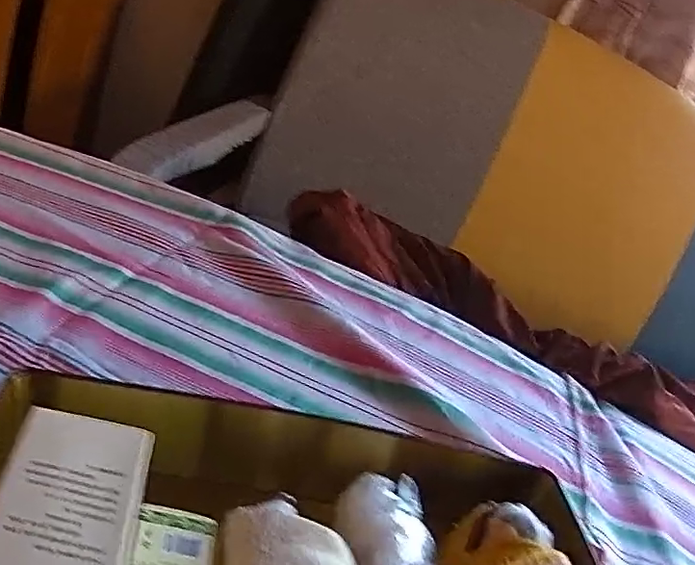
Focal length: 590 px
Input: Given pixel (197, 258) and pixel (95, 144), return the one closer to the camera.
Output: pixel (197, 258)
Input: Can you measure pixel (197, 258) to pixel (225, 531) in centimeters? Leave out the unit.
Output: 27.8
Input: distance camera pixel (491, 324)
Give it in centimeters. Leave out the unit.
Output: 58.3
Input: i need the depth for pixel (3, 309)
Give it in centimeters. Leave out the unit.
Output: 32.4
